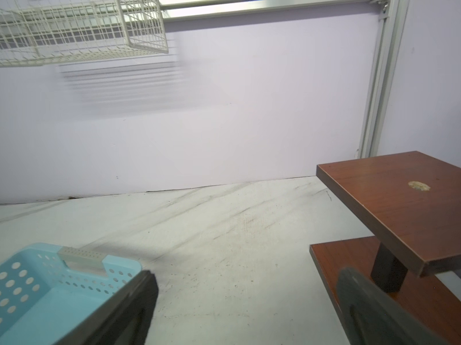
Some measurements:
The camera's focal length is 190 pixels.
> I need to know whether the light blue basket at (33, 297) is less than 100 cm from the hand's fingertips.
yes
